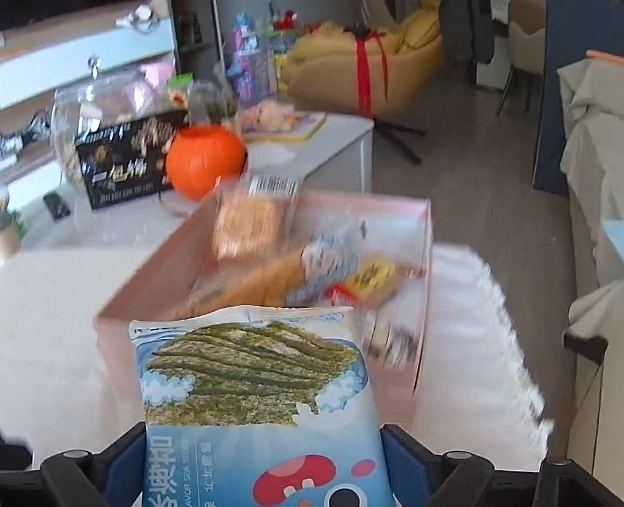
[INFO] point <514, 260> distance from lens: 140 cm.
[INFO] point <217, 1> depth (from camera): 264 cm.
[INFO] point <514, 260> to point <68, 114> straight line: 133 cm.
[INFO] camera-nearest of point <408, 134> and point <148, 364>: Point <148, 364>.
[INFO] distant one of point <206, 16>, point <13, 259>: Point <206, 16>.
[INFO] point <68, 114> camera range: 86 cm.
